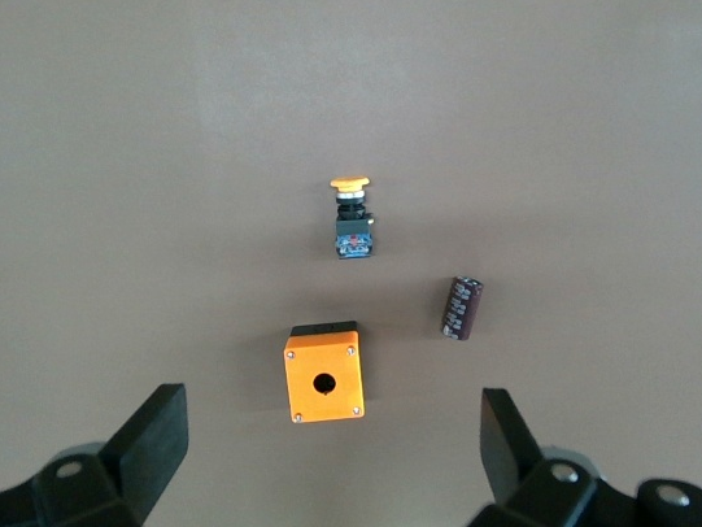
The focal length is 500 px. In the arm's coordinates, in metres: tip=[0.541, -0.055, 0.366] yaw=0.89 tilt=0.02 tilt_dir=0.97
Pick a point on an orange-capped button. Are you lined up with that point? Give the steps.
Orange-capped button: pixel (352, 223)
Going straight down, the gripper lands at: (350, 238)
Error right in the image ≈ 0.002 m
Error up in the image ≈ 0.015 m
Image right, in the arm's axes = (cos(yaw), sin(yaw)) = (cos(0.89), sin(0.89)) = (0.629, 0.777)
Image up, in the arm's axes = (-sin(yaw), cos(yaw)) = (-0.777, 0.629)
Move = error right × image right + error up × image up = 0.002 × (0.629, 0.777) + 0.015 × (-0.777, 0.629) = (-0.010, 0.011) m
New position = tip + move = (0.541, -0.055) + (-0.010, 0.011) = (0.531, -0.044) m
Distance to move = √((-0.010)² + 0.011²) = 0.015 m
Lined up (within 0.02 m)? 0.015 < 0.02, so yes
